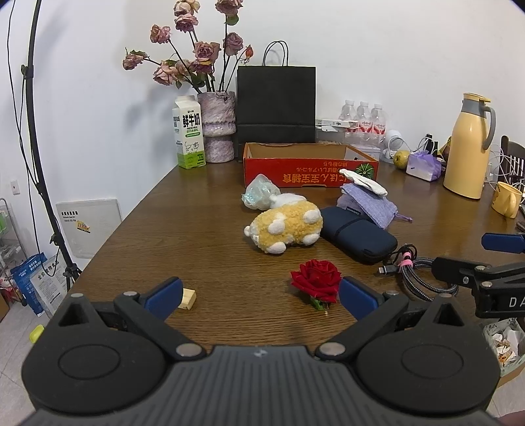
| less depth (the red box near <294, 164> vs the navy pouch) | the navy pouch |
| less depth (the yellow-and-white plush toy vs the milk carton) | the yellow-and-white plush toy |
| width of the yellow-and-white plush toy in scene | 9.3cm |
